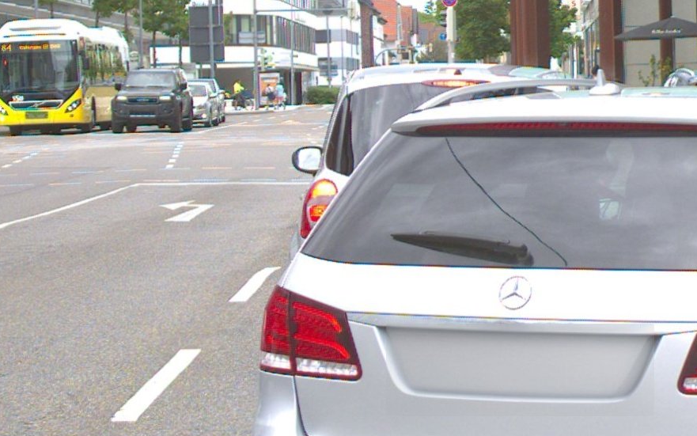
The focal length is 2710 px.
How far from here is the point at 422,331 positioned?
6.87m

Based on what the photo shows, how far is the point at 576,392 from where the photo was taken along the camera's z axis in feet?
21.9

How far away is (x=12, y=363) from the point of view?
46.7 feet

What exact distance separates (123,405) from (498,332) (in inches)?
234

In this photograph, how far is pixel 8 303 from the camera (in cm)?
1783

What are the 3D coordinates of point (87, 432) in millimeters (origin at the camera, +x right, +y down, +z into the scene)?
(-1125, 917, 11827)

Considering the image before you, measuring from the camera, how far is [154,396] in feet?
42.2

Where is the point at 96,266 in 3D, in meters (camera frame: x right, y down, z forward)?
(-1.91, 0.36, 20.83)

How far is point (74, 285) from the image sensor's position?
63.9 feet

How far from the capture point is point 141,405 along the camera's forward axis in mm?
12545

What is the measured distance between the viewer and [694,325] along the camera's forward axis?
6.54 m

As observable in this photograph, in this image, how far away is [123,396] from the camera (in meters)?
12.9

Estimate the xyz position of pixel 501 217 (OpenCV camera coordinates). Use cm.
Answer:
(39, 0, 683)
